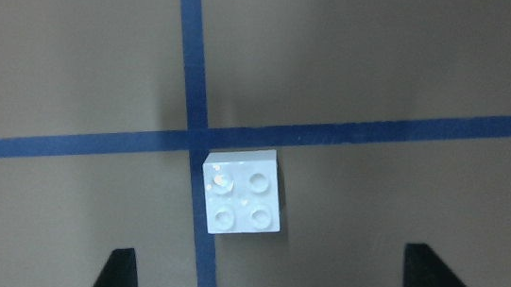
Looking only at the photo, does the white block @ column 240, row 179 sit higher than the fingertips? yes
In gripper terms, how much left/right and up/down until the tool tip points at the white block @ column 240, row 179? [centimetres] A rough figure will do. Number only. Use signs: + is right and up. (-1, 2)
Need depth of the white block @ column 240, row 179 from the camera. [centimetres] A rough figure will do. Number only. 19
